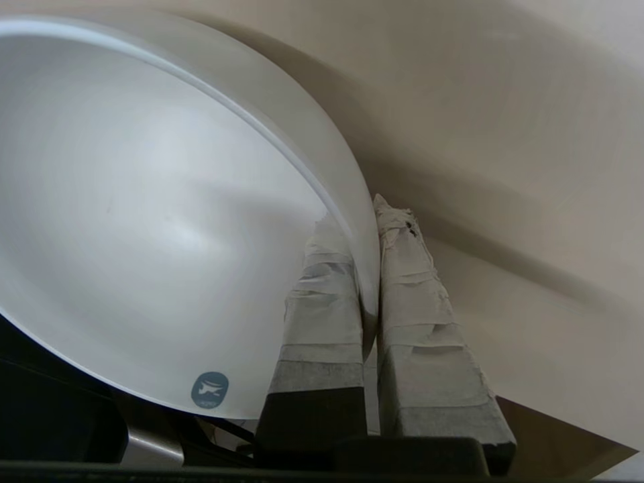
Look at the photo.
- point x=624, y=344 range from camera: 0.19 m
- point x=508, y=361 minus point x=624, y=222 depth: 0.06 m
- point x=565, y=272 camera depth: 0.17 m
- depth at point x=42, y=433: 0.37 m
